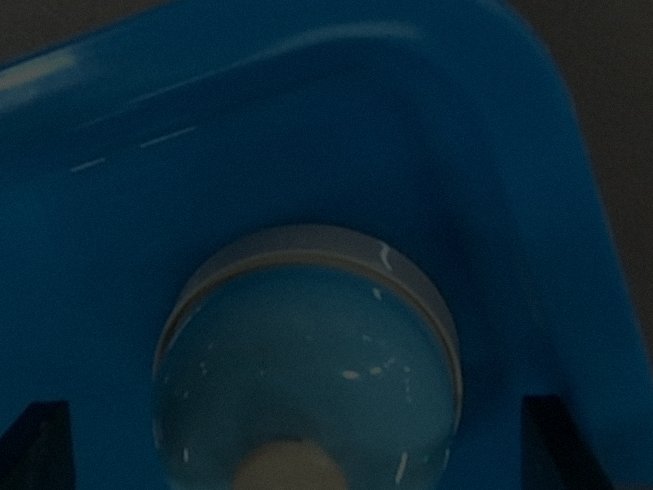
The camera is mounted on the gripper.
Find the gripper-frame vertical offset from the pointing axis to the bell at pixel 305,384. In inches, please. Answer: 0.8 in up
